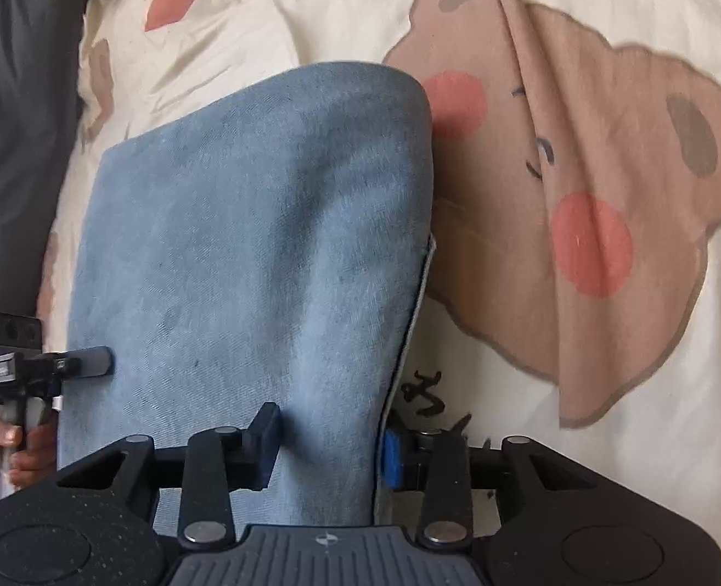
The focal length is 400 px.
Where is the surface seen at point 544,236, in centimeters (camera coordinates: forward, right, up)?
(14.4, 7.1, 2.2)

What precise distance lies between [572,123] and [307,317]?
0.13 meters

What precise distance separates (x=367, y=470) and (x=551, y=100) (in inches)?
6.14

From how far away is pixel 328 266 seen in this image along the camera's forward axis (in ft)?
0.40

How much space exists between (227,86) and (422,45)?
162mm

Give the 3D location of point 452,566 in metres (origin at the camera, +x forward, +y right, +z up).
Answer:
(0.045, 0.014, -0.037)

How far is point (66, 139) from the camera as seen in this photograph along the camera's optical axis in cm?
46.4

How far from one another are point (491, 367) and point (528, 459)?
7.8 cm

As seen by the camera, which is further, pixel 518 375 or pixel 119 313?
pixel 119 313

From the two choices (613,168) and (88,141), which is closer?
(613,168)

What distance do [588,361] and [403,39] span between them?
7.18 inches

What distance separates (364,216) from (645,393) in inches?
4.66

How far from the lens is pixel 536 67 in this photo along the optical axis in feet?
0.47

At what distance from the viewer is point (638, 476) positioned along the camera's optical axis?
4.43 inches

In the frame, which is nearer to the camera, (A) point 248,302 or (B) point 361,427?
(B) point 361,427

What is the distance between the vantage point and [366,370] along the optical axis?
0.353ft

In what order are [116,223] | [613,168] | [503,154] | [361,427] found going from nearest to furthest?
[361,427], [613,168], [503,154], [116,223]

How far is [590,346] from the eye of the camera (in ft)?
0.43

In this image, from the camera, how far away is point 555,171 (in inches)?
5.55

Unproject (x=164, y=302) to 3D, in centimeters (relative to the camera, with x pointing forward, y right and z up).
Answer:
(16.0, -8.5, -0.3)

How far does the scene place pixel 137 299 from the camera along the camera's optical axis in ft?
0.56

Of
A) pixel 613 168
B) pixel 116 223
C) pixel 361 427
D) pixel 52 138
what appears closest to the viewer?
pixel 361 427

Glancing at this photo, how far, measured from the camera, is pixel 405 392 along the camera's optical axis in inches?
6.65
